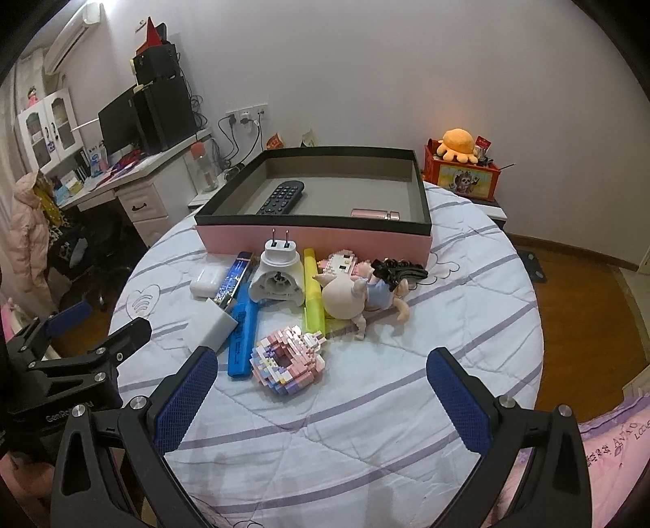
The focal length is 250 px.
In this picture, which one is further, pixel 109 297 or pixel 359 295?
pixel 109 297

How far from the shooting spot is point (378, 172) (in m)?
0.405

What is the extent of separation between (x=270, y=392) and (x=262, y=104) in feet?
4.237

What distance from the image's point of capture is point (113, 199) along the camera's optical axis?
89.4 cm

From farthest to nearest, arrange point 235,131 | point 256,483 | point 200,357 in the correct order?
point 235,131 → point 256,483 → point 200,357

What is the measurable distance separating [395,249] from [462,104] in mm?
1114

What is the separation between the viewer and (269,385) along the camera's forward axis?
0.172 metres

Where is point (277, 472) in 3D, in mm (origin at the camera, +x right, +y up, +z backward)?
(-30, -138, -136)

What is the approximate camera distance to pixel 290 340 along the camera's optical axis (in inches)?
7.60

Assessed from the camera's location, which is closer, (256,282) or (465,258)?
(256,282)

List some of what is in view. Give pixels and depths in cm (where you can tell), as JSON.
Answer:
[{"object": "pink brick donut", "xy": [288, 361], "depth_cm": 18.8}, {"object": "red box", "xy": [461, 166], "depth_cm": 83.6}, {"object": "rose-gold stick", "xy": [374, 213]}, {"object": "pig doll", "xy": [353, 298], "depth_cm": 20.1}, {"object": "yellow bar", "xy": [313, 296], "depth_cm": 22.3}, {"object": "black remote", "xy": [281, 197], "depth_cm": 35.5}]

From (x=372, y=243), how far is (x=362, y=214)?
0.034m

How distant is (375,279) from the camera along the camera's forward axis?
209 mm

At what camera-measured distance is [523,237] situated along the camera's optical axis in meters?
1.194

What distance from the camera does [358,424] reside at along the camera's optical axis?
0.518ft

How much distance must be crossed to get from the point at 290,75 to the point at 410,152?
3.088 ft

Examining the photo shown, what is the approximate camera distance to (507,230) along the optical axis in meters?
1.207

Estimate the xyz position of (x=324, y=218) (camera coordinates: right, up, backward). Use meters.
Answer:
(0.004, 0.059, -0.243)
